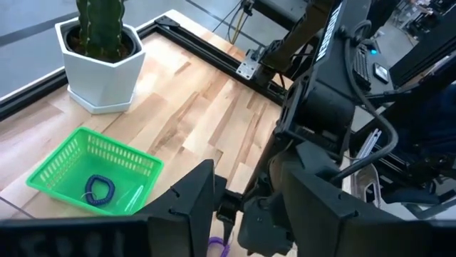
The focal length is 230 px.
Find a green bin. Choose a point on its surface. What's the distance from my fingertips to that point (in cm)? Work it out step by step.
Where the fingertips would meet: at (251, 171), depth ≈ 11.0 cm
Green bin: at (89, 154), depth ≈ 40.9 cm
Forward = object depth - fingertip depth = 40.9 - 11.0 = 29.9 cm
Right of the fingertips ≈ -26.1 cm
Down from the fingertips ≈ 2.4 cm
Straight-line distance = √(forward² + right² + down²) = √(29.9² + (-26.1)² + 2.4²) = 39.8 cm
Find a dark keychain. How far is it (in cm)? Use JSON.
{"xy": [103, 202], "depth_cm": 37.1}
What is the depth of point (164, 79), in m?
0.61
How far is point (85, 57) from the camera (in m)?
0.36
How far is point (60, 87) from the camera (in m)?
0.47
